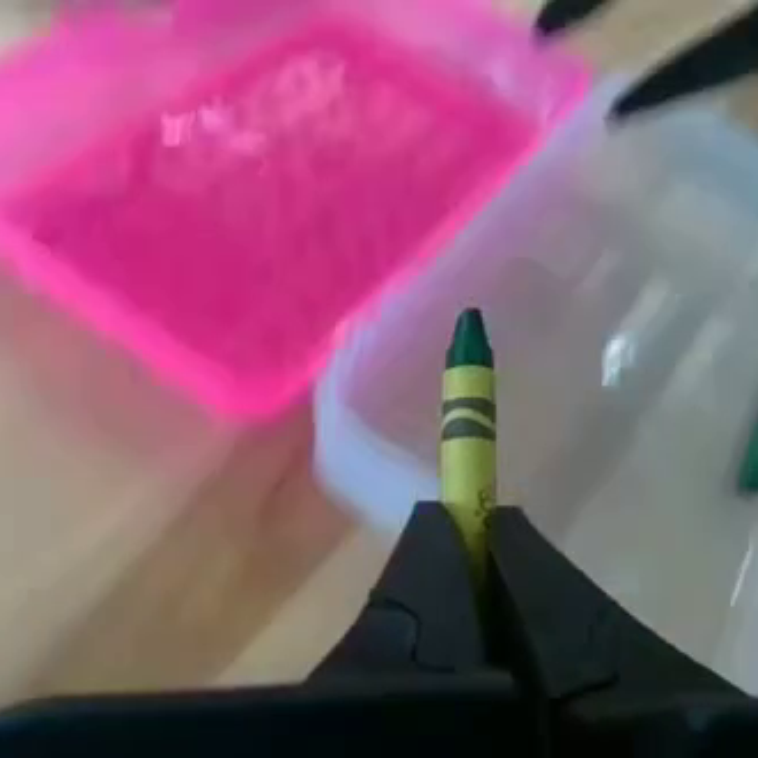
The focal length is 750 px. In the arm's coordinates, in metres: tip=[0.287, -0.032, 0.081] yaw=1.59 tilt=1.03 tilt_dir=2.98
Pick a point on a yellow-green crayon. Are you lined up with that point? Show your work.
Yellow-green crayon: pixel (469, 426)
Spot straight below the gripper: (359, 714)
Offset right in the picture ~ -0.005 m, ignoring height (the point only appears right of the landing spot because of the viewpoint)
Offset up in the picture ~ 0.016 m
Picture right, in the arm's axes = (cos(yaw), sin(yaw)) = (cos(1.59), sin(1.59)) = (-0.019, 1.000)
Picture up, in the arm's axes = (-sin(yaw), cos(yaw)) = (-1.000, -0.019)
Move = offset right * picture right + offset up * picture up = -0.005 * (-0.019, 1.000) + 0.016 * (-1.000, -0.019) = (-0.016, -0.005) m
Goal = tip + move = (0.287, -0.032) + (-0.016, -0.005) = (0.271, -0.037) m
Distance to move = sqrt((-0.016)**2 + (-0.005)**2) = 0.017 m
Lined up (within 0.02 m)? 0.017 < 0.02, so yes
